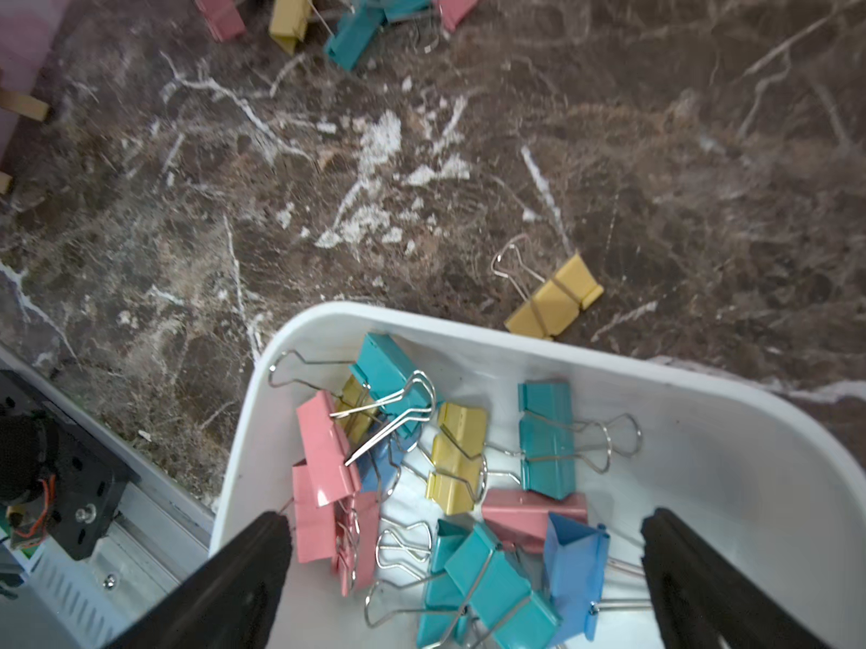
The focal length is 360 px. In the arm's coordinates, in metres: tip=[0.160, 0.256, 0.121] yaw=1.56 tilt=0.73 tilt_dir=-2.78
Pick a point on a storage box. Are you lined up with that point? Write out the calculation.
Storage box: at (732, 449)
Where the gripper would land if it went straight down: (520, 472)
Offset right in the image ≈ 0.096 m
Offset up in the image ≈ 0.014 m
Image right, in the arm's axes = (cos(yaw), sin(yaw)) = (cos(1.56), sin(1.56)) = (0.011, 1.000)
Image up, in the arm's axes = (-sin(yaw), cos(yaw)) = (-1.000, 0.011)
Move = offset right × image right + offset up × image up = 0.096 × (0.011, 1.000) + 0.014 × (-1.000, 0.011) = (-0.013, 0.096) m
Target = tip + move = (0.160, 0.256) + (-0.013, 0.096) = (0.147, 0.352) m
Distance to move = √((-0.013)² + 0.096²) = 0.097 m
Lined up (within 0.02 m)? 0.097 ≥ 0.02, so no
